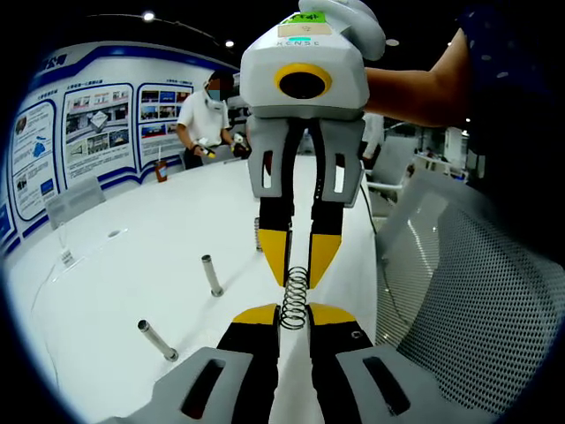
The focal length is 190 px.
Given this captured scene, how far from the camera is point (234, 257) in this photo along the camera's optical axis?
29.1 centimetres

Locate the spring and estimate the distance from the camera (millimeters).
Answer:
[295,299], 125 millimeters

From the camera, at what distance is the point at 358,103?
0.292 feet

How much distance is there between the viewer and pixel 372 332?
0.160 meters

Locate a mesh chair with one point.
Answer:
(458, 291)

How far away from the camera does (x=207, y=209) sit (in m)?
0.476

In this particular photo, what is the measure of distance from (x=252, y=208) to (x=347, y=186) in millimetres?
383

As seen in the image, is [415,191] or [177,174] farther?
[177,174]

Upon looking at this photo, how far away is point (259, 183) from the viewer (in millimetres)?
127

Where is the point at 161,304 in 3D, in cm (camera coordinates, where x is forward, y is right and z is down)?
(18.5, -16.6, 11.5)

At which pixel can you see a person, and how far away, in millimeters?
[207, 115], 1188 millimeters

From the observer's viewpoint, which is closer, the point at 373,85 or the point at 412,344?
the point at 412,344

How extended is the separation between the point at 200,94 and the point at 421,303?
5.280ft

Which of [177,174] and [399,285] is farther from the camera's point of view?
[177,174]

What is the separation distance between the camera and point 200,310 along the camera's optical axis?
18.9 cm

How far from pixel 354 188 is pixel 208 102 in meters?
1.483

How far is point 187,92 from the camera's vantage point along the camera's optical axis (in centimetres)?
200.1

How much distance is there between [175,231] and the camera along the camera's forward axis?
36.2 cm

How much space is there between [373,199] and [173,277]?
1.285 metres

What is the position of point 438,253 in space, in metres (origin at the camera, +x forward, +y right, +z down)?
(0.186, 0.198, 0.049)
